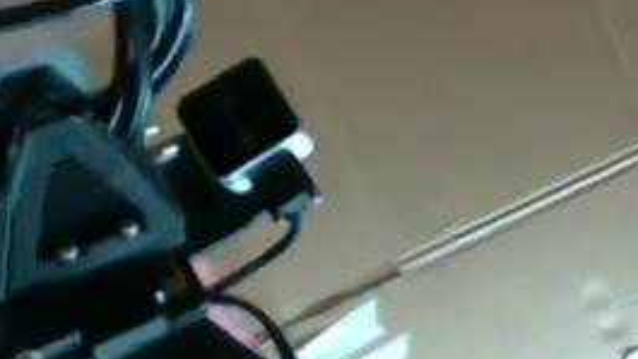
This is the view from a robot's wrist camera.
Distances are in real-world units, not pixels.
**Question:** What is the Euclidean distance between pixel (x=410, y=92) and pixel (x=477, y=44)?
**Answer:** 10 centimetres

**Question:** Which one is closer to the lens, pixel (x=412, y=242) or pixel (x=188, y=239), in this image?
**Answer:** pixel (x=188, y=239)

**Question:** Camera-to-pixel (x=215, y=222) range?
**Answer:** 32 centimetres

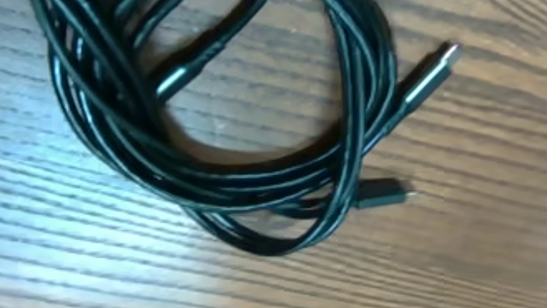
**Question:** What is the Euclidean distance between pixel (x=226, y=188) and pixel (x=241, y=230)?
**Answer:** 3 centimetres

**Question:** Camera-to-pixel (x=369, y=170) range?
**Answer:** 23 centimetres

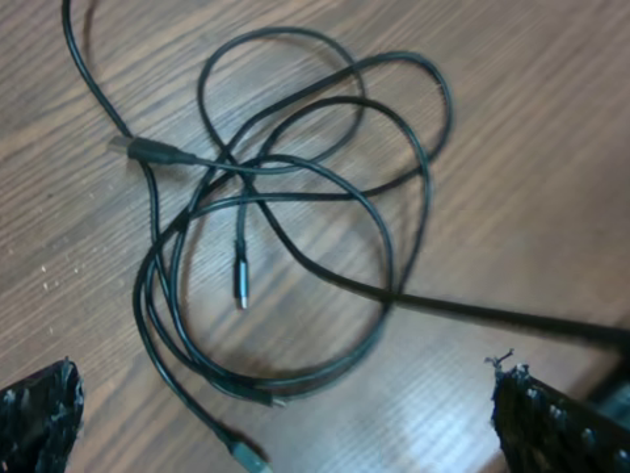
**Question:** What is the Euclidean distance between pixel (x=116, y=296) and pixel (x=1, y=21)?
**Answer:** 19 centimetres

**Question:** Camera-to-pixel (x=92, y=361) range?
**Answer:** 26 centimetres

